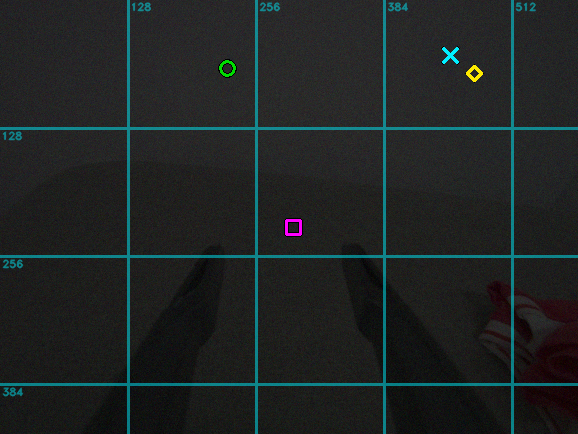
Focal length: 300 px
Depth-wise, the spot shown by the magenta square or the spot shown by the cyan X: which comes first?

the spot shown by the magenta square

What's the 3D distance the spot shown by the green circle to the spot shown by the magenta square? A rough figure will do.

31 centimeters

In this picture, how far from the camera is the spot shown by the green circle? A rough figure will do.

46 centimeters

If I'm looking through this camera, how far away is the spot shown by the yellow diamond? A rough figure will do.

50 centimeters

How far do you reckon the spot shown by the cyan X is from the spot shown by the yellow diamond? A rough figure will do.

6 centimeters

